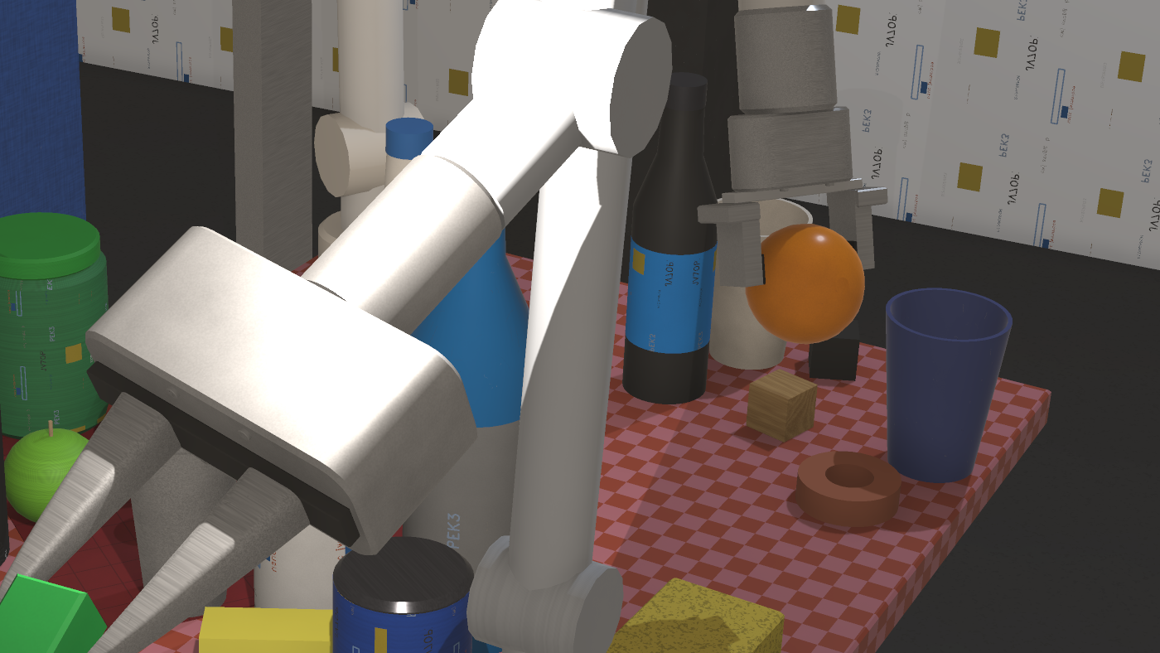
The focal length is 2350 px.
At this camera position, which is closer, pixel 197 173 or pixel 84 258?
pixel 84 258

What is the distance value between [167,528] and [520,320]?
9.54 inches

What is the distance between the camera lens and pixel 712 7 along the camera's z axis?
3.026 meters

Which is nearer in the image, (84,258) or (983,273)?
(84,258)

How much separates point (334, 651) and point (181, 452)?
0.207 metres

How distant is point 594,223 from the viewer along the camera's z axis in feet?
3.498

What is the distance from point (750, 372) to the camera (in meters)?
1.710

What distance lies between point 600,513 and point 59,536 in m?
0.746

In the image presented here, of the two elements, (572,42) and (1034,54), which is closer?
(572,42)

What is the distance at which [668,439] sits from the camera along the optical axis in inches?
63.39

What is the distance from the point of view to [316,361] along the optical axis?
799 mm

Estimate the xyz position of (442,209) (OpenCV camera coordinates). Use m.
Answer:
(-0.050, -0.042, 0.845)

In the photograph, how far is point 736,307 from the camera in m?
1.690

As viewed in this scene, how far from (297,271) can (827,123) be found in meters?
0.629

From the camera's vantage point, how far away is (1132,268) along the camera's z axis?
3.657 m

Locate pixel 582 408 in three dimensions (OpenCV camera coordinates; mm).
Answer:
(1, 38, 1099)

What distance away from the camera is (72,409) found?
155.7 centimetres
